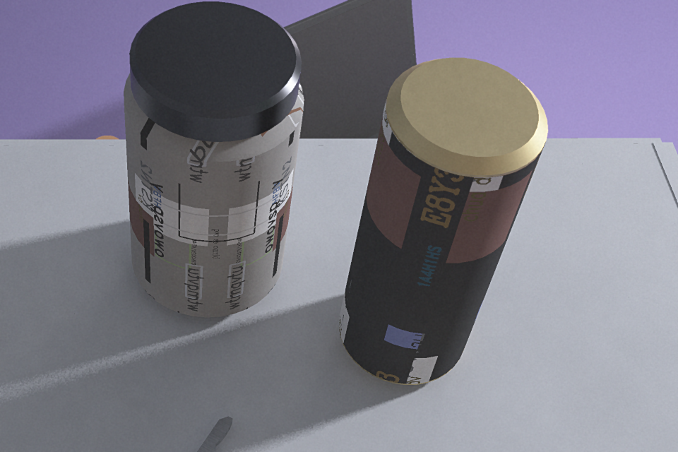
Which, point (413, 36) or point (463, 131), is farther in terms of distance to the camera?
point (413, 36)

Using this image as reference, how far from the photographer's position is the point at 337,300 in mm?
449

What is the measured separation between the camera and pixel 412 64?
4.266ft

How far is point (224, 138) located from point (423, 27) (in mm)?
1162

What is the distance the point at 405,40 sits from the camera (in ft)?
4.188

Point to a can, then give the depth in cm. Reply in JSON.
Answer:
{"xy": [437, 215], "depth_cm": 34.1}

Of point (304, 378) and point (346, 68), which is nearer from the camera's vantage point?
point (304, 378)

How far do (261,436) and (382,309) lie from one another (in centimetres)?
6.9

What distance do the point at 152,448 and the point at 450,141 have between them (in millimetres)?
166

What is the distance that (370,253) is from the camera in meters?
0.377

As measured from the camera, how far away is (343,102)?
1252mm

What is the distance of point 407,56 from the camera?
4.230 feet

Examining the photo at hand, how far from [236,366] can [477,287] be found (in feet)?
0.347

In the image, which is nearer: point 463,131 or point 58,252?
point 463,131

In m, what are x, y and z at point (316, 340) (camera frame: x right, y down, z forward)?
(-0.009, 0.047, 0.435)

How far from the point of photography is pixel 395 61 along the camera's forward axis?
127.9cm

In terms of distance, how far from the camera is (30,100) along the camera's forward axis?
1.299m

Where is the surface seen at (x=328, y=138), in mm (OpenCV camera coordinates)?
(-12, -105, 1259)
